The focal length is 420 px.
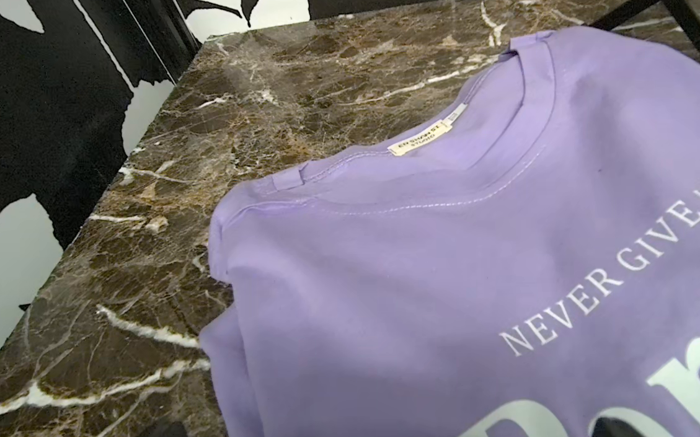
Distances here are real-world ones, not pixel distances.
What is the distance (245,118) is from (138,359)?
18.5cm

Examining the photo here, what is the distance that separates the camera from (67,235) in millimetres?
364

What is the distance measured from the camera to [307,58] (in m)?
0.38

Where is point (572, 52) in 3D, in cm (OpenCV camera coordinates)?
(13.5, -9.4, 23.7)

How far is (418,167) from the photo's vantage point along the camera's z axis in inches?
9.50

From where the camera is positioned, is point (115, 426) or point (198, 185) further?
point (198, 185)

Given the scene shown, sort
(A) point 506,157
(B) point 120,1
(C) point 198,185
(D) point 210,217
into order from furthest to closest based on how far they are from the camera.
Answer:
(B) point 120,1 → (C) point 198,185 → (D) point 210,217 → (A) point 506,157

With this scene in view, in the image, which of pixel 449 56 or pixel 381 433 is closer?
pixel 381 433

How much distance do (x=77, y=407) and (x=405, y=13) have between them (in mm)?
364

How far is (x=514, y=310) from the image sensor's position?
16.4 cm

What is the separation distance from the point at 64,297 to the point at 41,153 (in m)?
0.14

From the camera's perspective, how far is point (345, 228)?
0.717 feet

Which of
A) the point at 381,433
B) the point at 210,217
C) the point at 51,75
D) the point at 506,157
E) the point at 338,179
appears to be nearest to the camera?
the point at 381,433

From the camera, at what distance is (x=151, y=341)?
23.2 cm

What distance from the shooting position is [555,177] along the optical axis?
200mm

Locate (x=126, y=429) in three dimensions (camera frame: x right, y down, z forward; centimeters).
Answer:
(-10.1, 9.0, 20.4)

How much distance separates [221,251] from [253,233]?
0.02 metres

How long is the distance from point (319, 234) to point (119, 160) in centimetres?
29.3

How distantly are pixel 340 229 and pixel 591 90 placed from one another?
0.15 meters

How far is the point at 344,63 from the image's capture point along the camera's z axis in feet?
1.17

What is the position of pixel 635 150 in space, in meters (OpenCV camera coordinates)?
(0.136, -0.030, 0.185)

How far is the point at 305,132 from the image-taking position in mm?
310

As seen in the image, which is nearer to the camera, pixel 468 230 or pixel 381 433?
pixel 381 433
